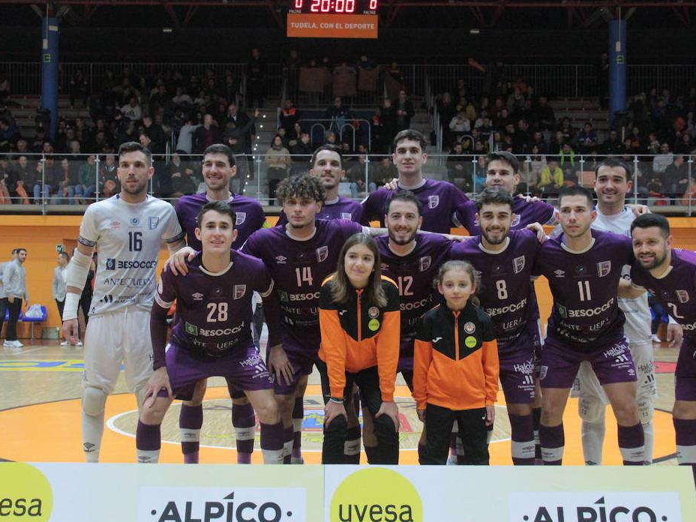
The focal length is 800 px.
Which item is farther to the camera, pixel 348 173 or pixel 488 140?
pixel 488 140

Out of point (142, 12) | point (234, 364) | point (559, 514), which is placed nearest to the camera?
point (559, 514)

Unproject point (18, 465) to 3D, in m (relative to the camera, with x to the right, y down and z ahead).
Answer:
(-1.79, 1.11, 4.33)

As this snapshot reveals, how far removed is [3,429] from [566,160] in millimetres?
12517

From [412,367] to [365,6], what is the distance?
15.8 m

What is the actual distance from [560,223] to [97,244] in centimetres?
346

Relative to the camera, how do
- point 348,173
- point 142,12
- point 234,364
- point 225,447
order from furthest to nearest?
point 142,12 > point 348,173 > point 225,447 > point 234,364

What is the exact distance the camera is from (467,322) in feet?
17.4

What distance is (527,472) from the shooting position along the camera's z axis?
170 inches

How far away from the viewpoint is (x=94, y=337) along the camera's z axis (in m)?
5.91

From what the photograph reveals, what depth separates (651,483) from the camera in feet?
14.2

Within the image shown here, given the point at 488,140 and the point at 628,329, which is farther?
the point at 488,140

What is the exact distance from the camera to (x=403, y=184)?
21.9 feet

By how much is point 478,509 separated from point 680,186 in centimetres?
1533

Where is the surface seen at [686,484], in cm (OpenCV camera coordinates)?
(183, 121, 432)

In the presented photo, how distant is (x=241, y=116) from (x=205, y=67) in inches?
234

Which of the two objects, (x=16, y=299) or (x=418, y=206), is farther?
(x=16, y=299)

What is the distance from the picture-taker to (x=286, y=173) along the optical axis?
1663cm

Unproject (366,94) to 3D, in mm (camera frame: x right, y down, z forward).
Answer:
(570, -5154, 24618)

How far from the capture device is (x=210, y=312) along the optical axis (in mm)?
5491

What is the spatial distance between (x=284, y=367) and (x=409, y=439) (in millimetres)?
2426

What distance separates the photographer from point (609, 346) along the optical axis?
220 inches

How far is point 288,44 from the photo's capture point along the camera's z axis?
25.9 m
